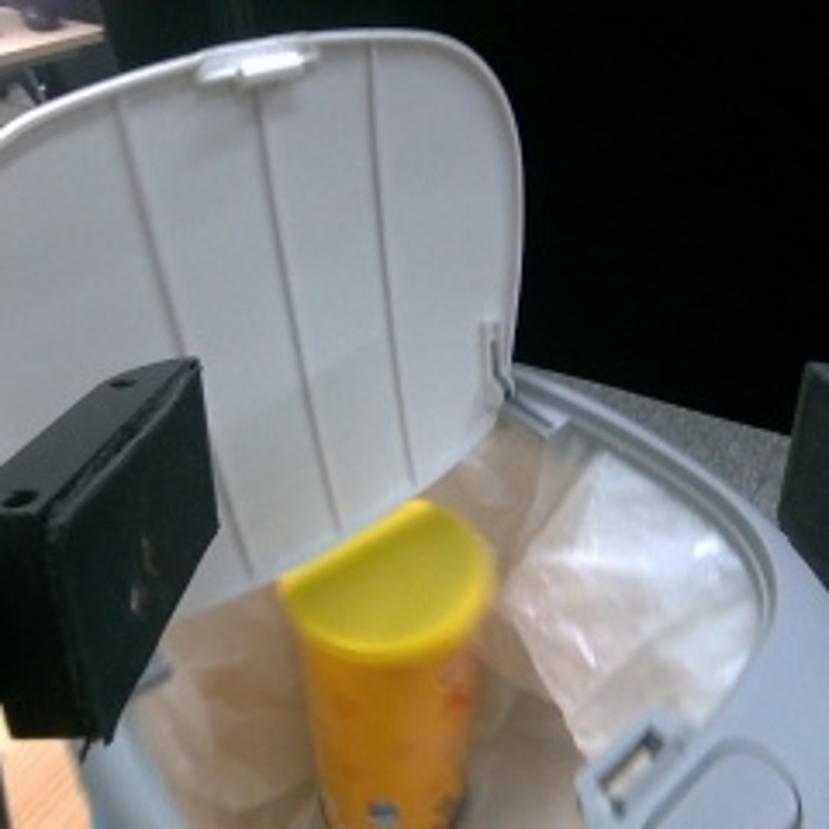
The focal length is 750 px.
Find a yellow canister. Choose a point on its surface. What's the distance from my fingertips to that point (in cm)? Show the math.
Where the fingertips would meet: at (519, 428), depth ≈ 11.2 cm
Yellow canister: at (392, 664), depth ≈ 23.9 cm
Ahead = object depth - fingertip depth = 23.9 - 11.2 = 12.7 cm
Right of the fingertips ≈ -2.9 cm
Down from the fingertips ≈ 7.8 cm
Straight-line distance = √(ahead² + right² + down²) = √(12.7² + (-2.9)² + 7.8²) = 15.2 cm
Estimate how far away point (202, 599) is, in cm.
22.7
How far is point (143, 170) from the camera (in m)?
0.16
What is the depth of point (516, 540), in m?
0.29
